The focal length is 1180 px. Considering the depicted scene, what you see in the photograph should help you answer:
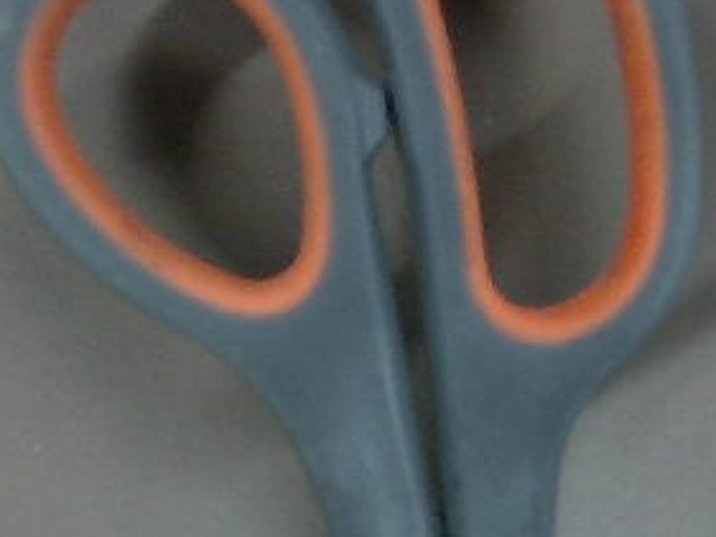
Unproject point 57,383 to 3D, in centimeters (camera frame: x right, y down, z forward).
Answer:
(-4.1, 1.6, 16.3)

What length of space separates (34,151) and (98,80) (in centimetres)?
1.5

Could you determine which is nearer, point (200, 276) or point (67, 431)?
point (200, 276)

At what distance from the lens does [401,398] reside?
0.145m

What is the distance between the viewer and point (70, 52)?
6.07 inches

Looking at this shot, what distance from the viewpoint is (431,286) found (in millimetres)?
145

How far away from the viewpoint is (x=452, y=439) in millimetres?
146

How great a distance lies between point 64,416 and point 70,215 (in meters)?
0.033

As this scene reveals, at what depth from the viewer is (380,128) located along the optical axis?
147 millimetres

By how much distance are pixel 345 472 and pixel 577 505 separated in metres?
0.040

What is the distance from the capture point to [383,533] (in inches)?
5.76

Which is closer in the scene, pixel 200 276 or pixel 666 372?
pixel 200 276

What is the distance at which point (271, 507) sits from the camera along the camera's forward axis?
16.7cm

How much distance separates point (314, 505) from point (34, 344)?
45 millimetres

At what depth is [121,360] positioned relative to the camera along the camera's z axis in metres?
0.162

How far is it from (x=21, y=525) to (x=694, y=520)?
96 mm

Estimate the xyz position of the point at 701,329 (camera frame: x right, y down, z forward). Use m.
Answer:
(0.048, 0.008, 0.163)

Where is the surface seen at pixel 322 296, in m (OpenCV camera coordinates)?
(-0.004, 0.003, 0.143)

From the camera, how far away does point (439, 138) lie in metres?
0.145

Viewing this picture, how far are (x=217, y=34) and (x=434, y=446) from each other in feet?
0.203
